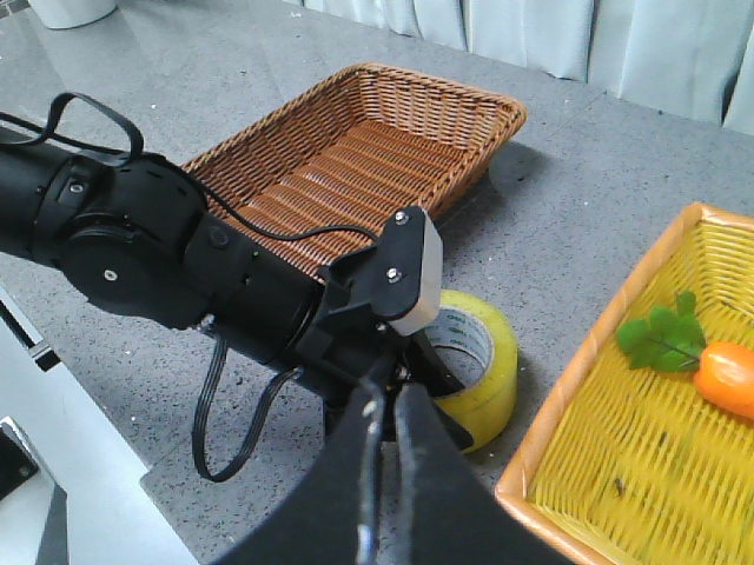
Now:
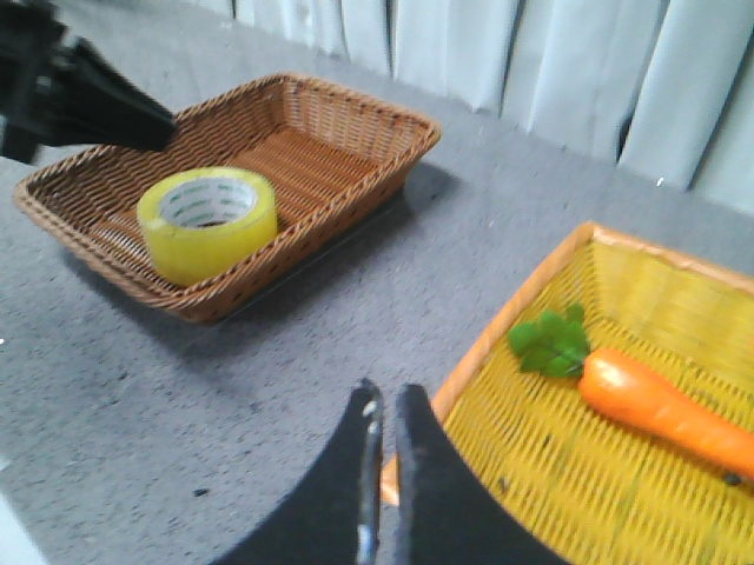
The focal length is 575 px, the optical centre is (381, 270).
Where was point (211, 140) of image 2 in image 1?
[294, 141]
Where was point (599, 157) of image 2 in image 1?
[701, 119]
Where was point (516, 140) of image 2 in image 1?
[606, 108]
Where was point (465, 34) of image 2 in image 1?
[545, 0]
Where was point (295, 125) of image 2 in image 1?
[373, 117]
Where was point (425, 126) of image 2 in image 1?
[509, 109]
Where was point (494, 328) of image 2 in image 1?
[600, 329]
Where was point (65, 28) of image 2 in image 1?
moved
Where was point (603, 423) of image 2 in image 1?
[723, 417]
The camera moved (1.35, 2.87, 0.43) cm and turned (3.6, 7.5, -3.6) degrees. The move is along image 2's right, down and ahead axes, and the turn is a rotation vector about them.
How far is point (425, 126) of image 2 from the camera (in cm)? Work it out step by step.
Match in image 1: (509, 109)
Lens distortion: small
With the camera's turn undone = (509, 109) rotated by (-3.6, -7.5, 3.6) degrees = (439, 156)
Shift in y = 156 − 126 = 30 px
Pixels from centre = 156 − 270 = -114 px
Depth = (focal length × move down − pixels from centre × move ahead) ÷ shift = (575 × 2.87 − (-114) × 0.43) ÷ 30 = (1650.25 − (-49.02)) ÷ 30 = 1699.27 ÷ 30 = 56.6 cm
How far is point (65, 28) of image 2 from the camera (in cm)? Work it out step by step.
Match in image 1: it moved, so can't triangulate
Depth by eye ≈ 33.0 cm
